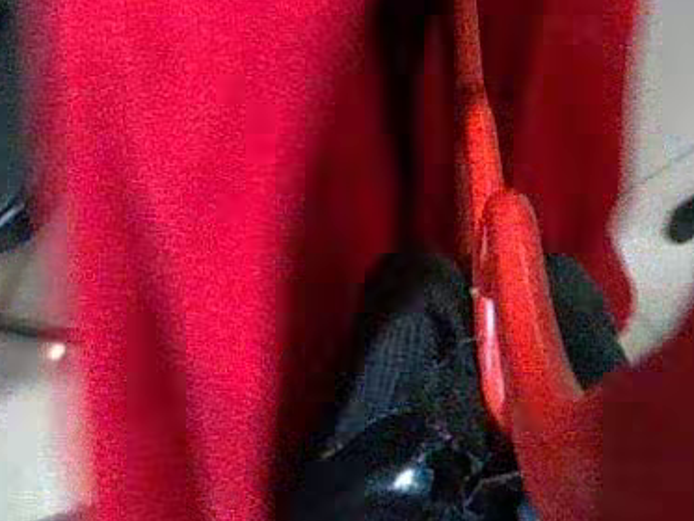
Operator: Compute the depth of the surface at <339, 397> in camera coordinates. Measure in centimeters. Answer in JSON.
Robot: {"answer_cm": 6.6}
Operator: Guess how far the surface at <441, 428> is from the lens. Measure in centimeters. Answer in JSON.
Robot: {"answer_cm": 6.3}
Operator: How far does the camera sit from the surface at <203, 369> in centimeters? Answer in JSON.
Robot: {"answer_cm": 7.2}
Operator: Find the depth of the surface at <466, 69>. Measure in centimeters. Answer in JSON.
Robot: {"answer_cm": 10.8}
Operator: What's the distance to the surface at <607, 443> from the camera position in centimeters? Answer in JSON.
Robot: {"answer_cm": 6.0}
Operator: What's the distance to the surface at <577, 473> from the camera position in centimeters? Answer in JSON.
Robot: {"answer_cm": 6.0}
